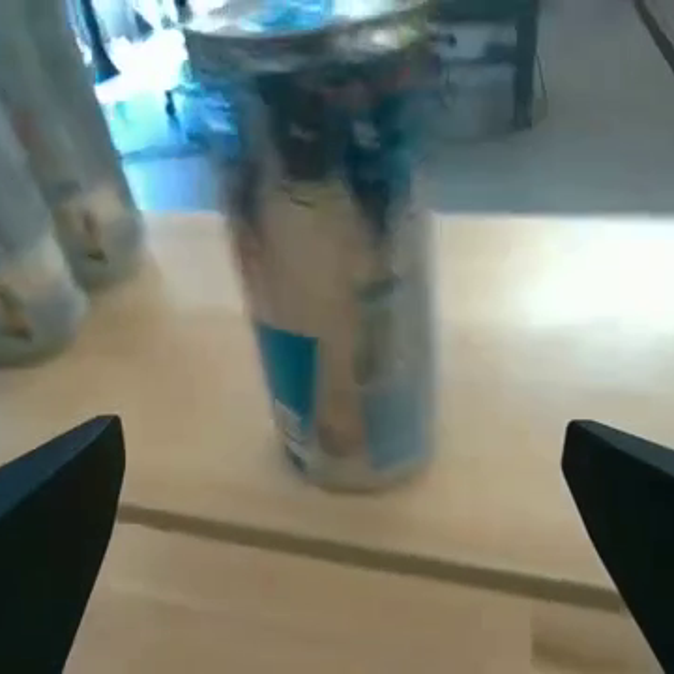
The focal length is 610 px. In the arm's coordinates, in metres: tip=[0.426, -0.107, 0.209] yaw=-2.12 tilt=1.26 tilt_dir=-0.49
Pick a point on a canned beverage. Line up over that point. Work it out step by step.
Canned beverage: pixel (313, 81)
Where the gripper would land: (395, 632)
Gap right in the picture ≈ 0.001 m
Gap up in the picture ≈ 0.043 m
Picture right, in the arm's axes = (cos(yaw), sin(yaw)) = (cos(-2.12), sin(-2.12)) = (-0.522, -0.853)
Picture up, in the arm's axes = (-sin(yaw), cos(yaw)) = (0.853, -0.522)
Move = gap right * picture right + gap up * picture up = 0.001 * (-0.522, -0.853) + 0.043 * (0.853, -0.522) = (0.036, -0.023) m
New position = tip + move = (0.426, -0.107) + (0.036, -0.023) = (0.462, -0.130) m
Length of the move = sqrt(0.036^2 + (-0.023)^2) = 0.043 m
Lined up before moving (within 0.02 m)? 0.043 >= 0.02, so no
